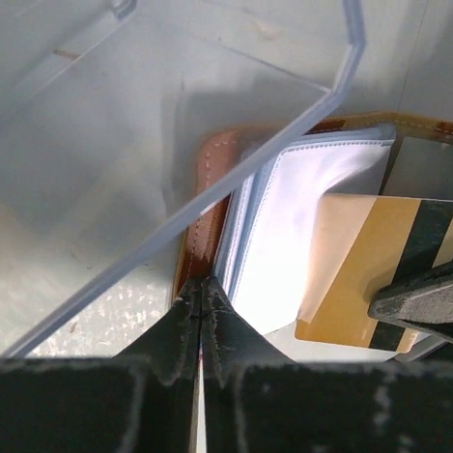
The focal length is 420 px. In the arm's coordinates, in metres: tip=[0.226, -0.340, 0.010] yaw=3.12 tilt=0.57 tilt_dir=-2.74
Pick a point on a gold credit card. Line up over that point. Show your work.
Gold credit card: pixel (385, 237)
Spot straight below the gripper: (195, 277)
Offset right in the picture ≈ 0.073 m
Offset up in the picture ≈ 0.005 m
Picture right, in the arm's axes = (cos(yaw), sin(yaw)) = (cos(3.12), sin(3.12)) = (-1.000, 0.022)
Picture up, in the arm's axes = (-sin(yaw), cos(yaw)) = (-0.022, -1.000)
Move = offset right × picture right + offset up × picture up = 0.073 × (-1.000, 0.022) + 0.005 × (-0.022, -1.000) = (-0.073, -0.003) m
Target = tip + move = (0.226, -0.340) + (-0.073, -0.003) = (0.153, -0.343) m
Length of the move = √((-0.073)² + (-0.003)²) = 0.073 m
Lined up to begin with (within 0.02 m)? 0.073 ≥ 0.02, so no
